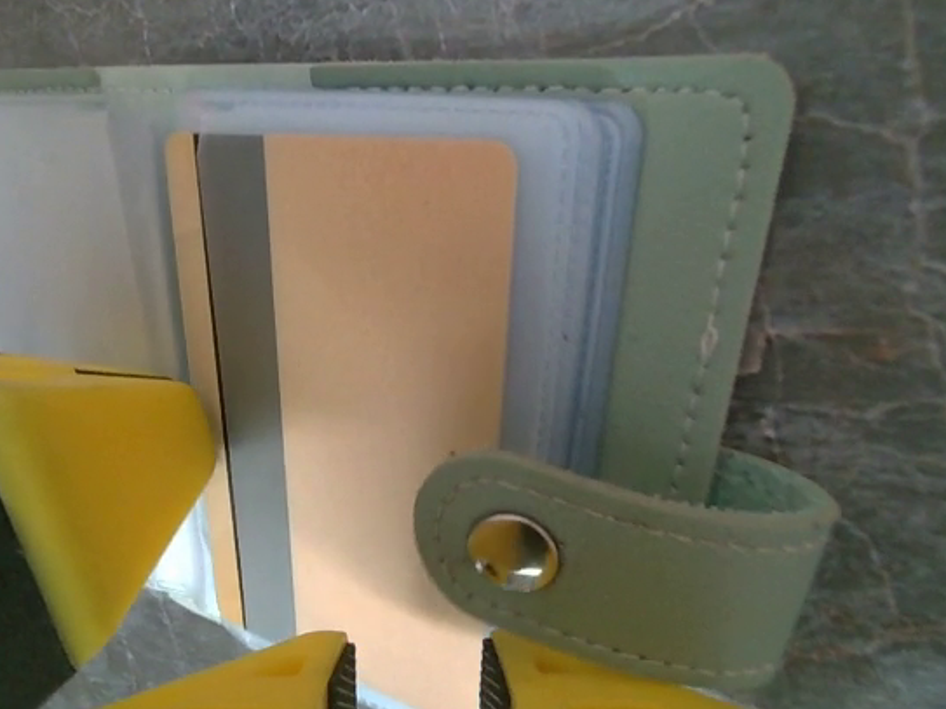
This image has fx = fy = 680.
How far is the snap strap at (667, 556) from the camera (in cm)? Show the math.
True size ≈ 4.1 cm
Edge pixels: (426, 483), (803, 597)
Apparent size = √((803 − 426)² + (597 − 483)²) = 394 px
Depth = focal length × true size / apparent size = 680 × 4.1 / 394 = 7.1 cm
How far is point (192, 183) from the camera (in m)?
0.097
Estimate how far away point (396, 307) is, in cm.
8.6
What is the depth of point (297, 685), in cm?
7.3
